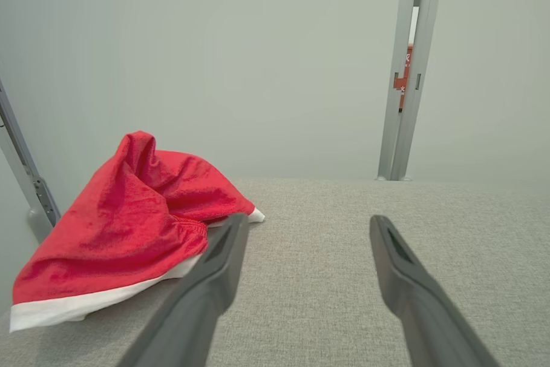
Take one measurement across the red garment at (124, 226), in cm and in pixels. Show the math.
Real span ≈ 20.4 cm
Edges: (14, 304), (211, 165)
Span in the image = sqrt((211 - 14)^2 + (304 - 165)^2) = 241 px
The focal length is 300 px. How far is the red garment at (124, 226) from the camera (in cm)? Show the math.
Depth = focal length * real span / span in the image = 300 * 20.4 / 241 = 25.4 cm
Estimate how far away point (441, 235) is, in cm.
33.1
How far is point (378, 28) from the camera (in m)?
0.636
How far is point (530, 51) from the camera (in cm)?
63.7
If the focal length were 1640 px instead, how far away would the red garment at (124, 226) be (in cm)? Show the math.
Depth = focal length * real span / span in the image = 1640 * 20.4 / 241 = 138.8 cm
